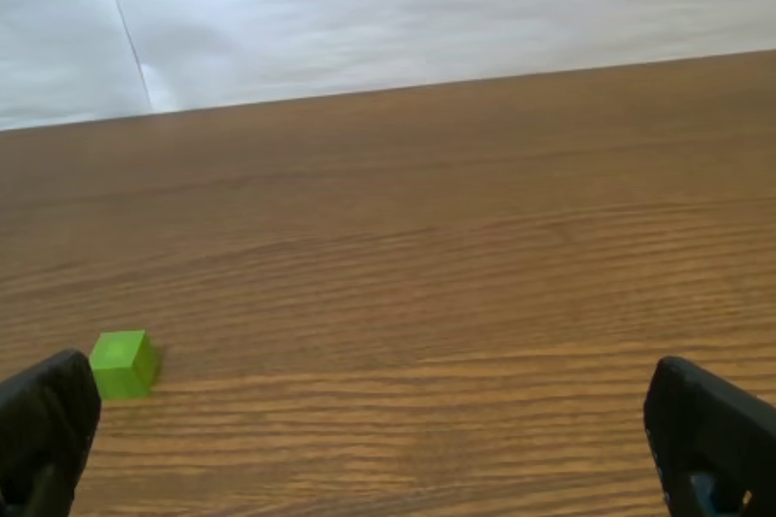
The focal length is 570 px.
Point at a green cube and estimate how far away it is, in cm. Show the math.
Position in the image: (123, 355)
Edge pixels: (121, 331), (127, 396)
Size in pixels = √((127 - 121)² + (396 - 331)²) = 65 px
Real size ≈ 3.5 cm
Distance from the camera = focal length × real size / size in pixels = 570 × 3.5 / 65 = 30.7 cm
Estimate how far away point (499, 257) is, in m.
0.375
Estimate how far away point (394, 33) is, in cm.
58.8
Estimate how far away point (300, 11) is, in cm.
57.1
